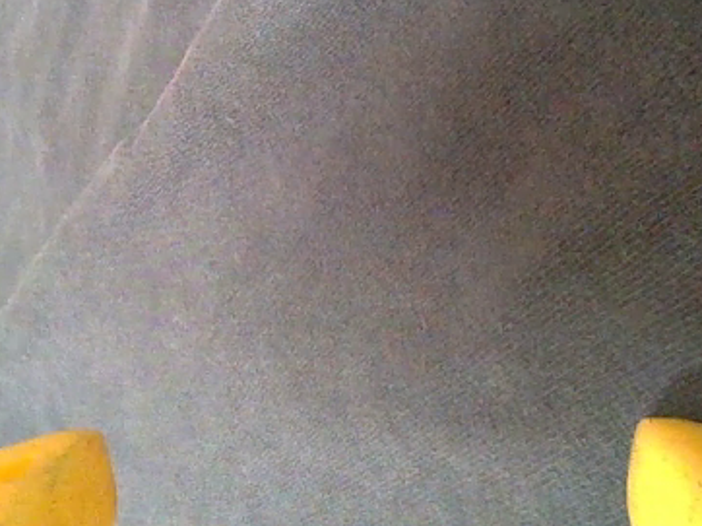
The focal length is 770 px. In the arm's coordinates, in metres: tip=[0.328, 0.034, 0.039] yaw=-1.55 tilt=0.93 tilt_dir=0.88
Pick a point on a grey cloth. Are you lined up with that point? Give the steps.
Grey cloth: pixel (353, 111)
Where the gripper would land if it went straight down: (501, 427)
Offset right in the picture ≈ -0.028 m
Offset up in the picture ≈ 0.051 m
Picture right, in the arm's axes = (cos(yaw), sin(yaw)) = (cos(-1.55), sin(-1.55)) = (0.021, -1.000)
Picture up, in the arm's axes = (-sin(yaw), cos(yaw)) = (1.000, 0.021)
Move = offset right * picture right + offset up * picture up = -0.028 * (0.021, -1.000) + 0.051 * (1.000, 0.021) = (0.050, 0.029) m
Goal = tip + move = (0.328, 0.034) + (0.050, 0.029) = (0.378, 0.063) m
Length of the move = sqrt(0.050^2 + 0.029^2) = 0.058 m
Lined up (within 0.02 m)? 0.058 >= 0.02, so no
